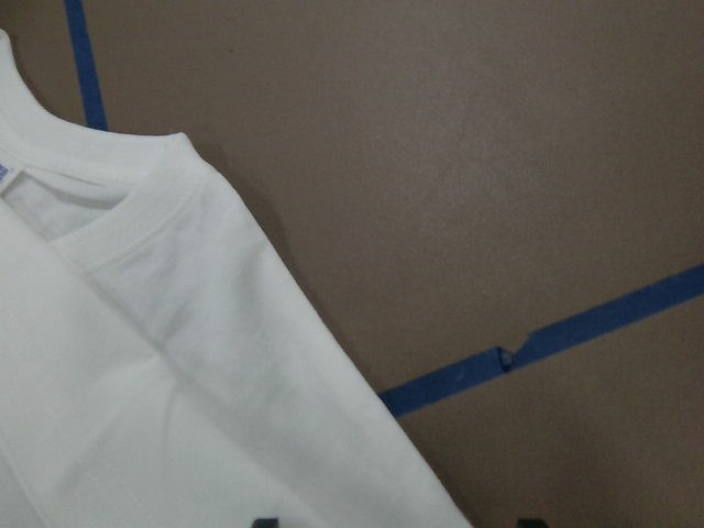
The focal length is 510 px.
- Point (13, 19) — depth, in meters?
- Its depth is about 0.288 meters.
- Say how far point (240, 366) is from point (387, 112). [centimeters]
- Estimated: 12.5 centimeters.
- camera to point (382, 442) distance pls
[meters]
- Somewhere near 0.172 meters.
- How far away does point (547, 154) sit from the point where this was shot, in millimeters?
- Somewhere near 206 millimeters.
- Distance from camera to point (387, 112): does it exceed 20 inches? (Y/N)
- N
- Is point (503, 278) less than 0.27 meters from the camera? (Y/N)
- Y
